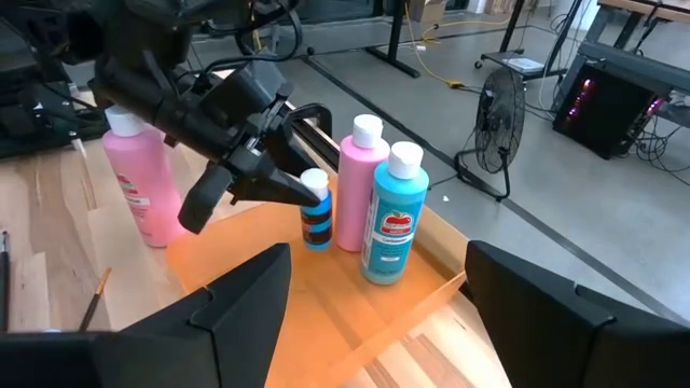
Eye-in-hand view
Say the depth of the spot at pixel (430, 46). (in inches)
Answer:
Roughly 148.6 in
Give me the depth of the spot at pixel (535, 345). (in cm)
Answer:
Roughly 7.3 cm
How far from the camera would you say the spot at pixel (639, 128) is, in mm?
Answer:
Roughly 2206 mm
